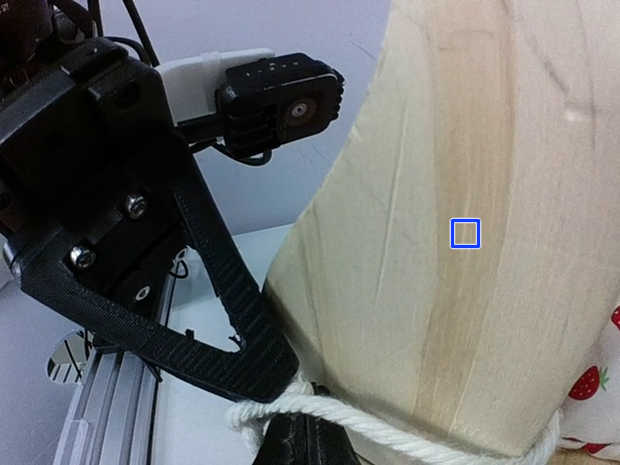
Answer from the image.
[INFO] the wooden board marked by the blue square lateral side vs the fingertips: Right
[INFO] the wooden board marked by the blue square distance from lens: 1.8 inches
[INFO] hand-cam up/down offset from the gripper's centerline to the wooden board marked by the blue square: Up by 2.7 inches
